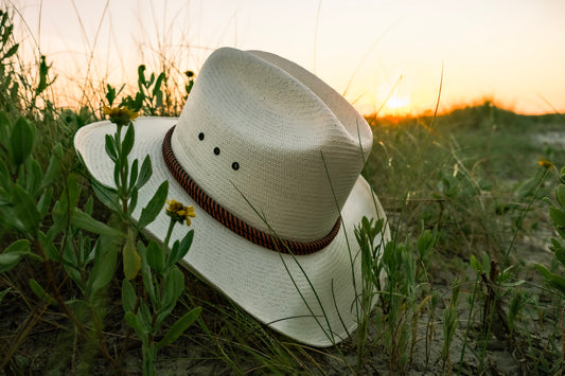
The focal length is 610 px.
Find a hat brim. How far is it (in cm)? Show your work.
Pixel: (244, 262)
Opposite edges: (76, 137), (356, 312)
Size in the image = sqrt((356 - 76)^2 + (312 - 137)^2) = 330 px
True size: about 34.7 cm
Depth = focal length * true size / size in the image = 610 * 34.7 / 330 = 64.1 cm
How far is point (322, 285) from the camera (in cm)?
68.4
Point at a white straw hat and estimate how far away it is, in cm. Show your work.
Pixel: (263, 190)
Opposite edges: (195, 82), (352, 329)
Size in the image = sqrt((352 - 195)^2 + (329 - 82)^2) = 293 px
True size: about 31.4 cm
Depth = focal length * true size / size in the image = 610 * 31.4 / 293 = 65.4 cm
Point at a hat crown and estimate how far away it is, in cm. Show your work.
Pixel: (271, 143)
Opposite edges: (197, 79), (341, 204)
Size in the image = sqrt((341 - 197)^2 + (204 - 79)^2) = 191 px
True size: about 20.5 cm
Depth = focal length * true size / size in the image = 610 * 20.5 / 191 = 65.5 cm
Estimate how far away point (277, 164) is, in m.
0.628
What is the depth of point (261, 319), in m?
0.605
